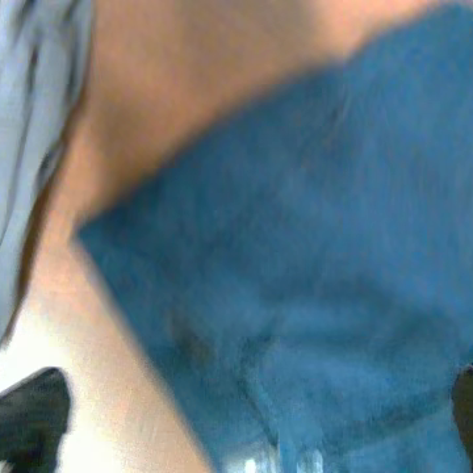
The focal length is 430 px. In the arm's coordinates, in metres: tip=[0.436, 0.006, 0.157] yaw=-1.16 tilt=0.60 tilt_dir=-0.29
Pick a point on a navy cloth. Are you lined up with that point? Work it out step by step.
Navy cloth: pixel (368, 243)
Spot straight below the gripper: (144, 291)
Gap right in the image ≈ 0.156 m
Gap up in the image ≈ 0.027 m
Image right, in the arm's axes = (cos(yaw), sin(yaw)) = (cos(-1.16), sin(-1.16)) = (0.399, -0.917)
Image up, in the arm's axes = (-sin(yaw), cos(yaw)) = (0.917, 0.399)
Move = gap right · image right + gap up · image up = 0.156 · (0.399, -0.917) + 0.027 · (0.917, 0.399) = (0.087, -0.132) m
Goal = tip + move = (0.436, 0.006) + (0.087, -0.132) = (0.523, -0.126) m
Distance to move = √(0.087² + (-0.132)²) = 0.158 m
Lined up (within 0.02 m)? 0.158 ≥ 0.02, so no
